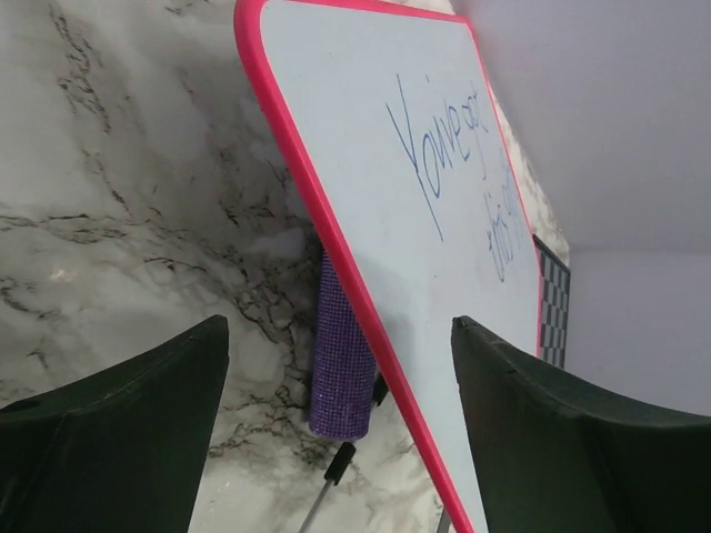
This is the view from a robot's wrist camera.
Does the extended centerline of the gripper come within 2 centimetres of the whiteboard near (373,97)? Answer yes or no.
no
How far ahead of your fingertips is the purple glittery microphone near (344,361), counting only the way the gripper faces, in centimeters? Roughly is fine.
4 centimetres ahead.
After going 5 centimetres forward, am I still short of the whiteboard near (373,97)? Answer yes or no.
yes
